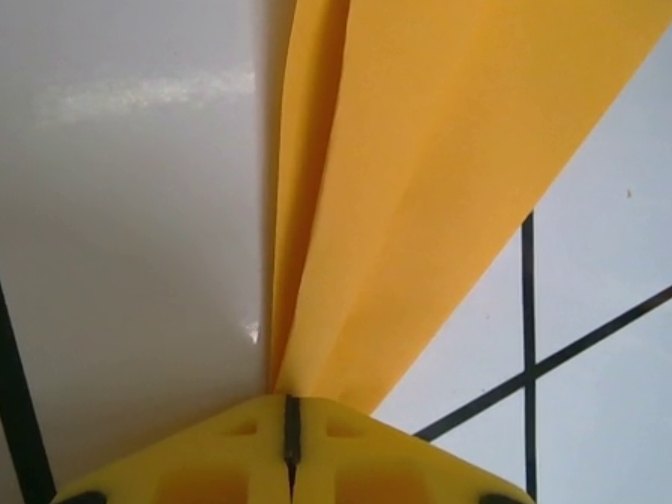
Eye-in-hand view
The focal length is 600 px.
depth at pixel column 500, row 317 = 0.13m
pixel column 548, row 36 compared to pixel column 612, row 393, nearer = Pixel column 548, row 36
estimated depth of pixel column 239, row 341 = 0.09m
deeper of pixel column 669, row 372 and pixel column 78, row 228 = Pixel column 669, row 372
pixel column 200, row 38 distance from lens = 0.08m
